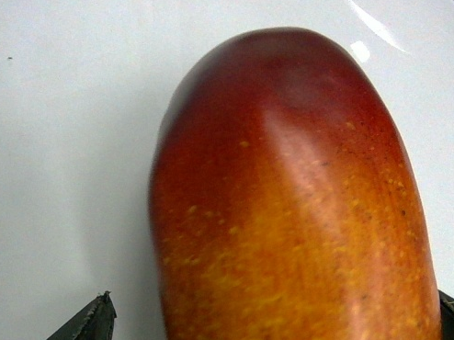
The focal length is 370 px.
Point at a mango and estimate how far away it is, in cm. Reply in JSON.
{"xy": [297, 250], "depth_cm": 6.2}
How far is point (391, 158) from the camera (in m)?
0.07
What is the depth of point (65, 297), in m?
0.11
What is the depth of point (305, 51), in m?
0.08
